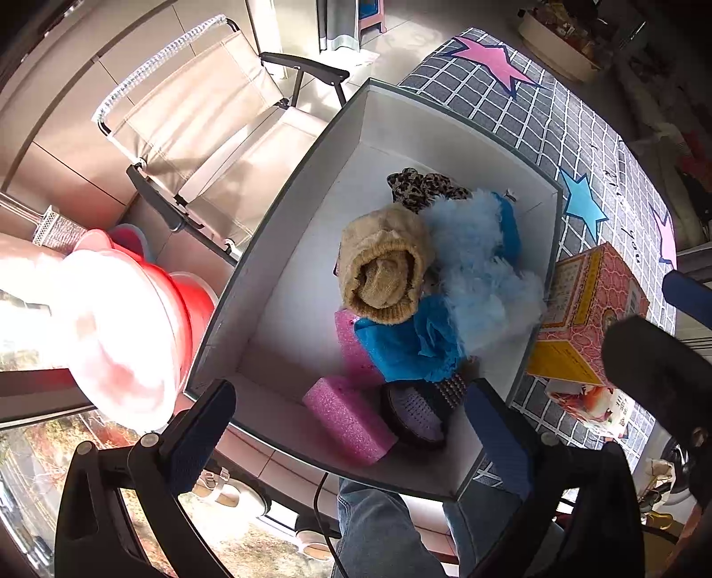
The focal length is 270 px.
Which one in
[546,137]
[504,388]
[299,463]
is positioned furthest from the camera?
[299,463]

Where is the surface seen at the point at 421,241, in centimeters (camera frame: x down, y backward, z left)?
(-3.7, -15.7, -4.3)

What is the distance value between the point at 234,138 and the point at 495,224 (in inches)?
26.86

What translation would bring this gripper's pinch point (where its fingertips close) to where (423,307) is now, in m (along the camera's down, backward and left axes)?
(-0.032, -0.041, -0.048)

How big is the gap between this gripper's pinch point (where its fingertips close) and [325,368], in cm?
12.1

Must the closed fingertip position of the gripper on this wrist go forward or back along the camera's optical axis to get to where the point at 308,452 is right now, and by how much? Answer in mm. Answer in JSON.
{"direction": "forward", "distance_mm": 25}

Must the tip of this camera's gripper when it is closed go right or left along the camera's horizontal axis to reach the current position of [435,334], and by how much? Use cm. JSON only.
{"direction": "right", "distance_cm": 5.7}

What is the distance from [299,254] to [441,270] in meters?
0.136

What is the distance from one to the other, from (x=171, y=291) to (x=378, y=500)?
55.9cm

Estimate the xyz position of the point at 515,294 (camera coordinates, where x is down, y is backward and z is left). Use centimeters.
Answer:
(-0.6, -15.1, -10.5)

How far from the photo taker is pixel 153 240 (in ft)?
2.600

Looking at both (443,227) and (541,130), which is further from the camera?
(541,130)

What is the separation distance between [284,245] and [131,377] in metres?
0.590

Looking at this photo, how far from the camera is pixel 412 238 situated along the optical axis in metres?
0.151

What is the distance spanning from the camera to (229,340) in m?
0.191

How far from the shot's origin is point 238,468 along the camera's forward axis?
59.4cm

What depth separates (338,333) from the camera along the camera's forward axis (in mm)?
233

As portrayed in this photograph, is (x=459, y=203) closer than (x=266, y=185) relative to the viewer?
Yes

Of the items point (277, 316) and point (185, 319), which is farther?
point (185, 319)

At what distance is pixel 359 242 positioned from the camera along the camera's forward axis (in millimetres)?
158

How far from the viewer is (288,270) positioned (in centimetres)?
25.5

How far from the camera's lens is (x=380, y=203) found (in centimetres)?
26.6

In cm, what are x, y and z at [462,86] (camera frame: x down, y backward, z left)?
(-33.7, -29.6, -17.6)

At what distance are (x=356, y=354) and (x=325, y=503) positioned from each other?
0.787 meters

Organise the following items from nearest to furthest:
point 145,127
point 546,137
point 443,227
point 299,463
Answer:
point 443,227, point 546,137, point 145,127, point 299,463

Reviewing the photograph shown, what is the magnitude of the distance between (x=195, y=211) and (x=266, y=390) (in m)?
0.548

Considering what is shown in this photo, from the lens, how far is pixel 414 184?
235 millimetres
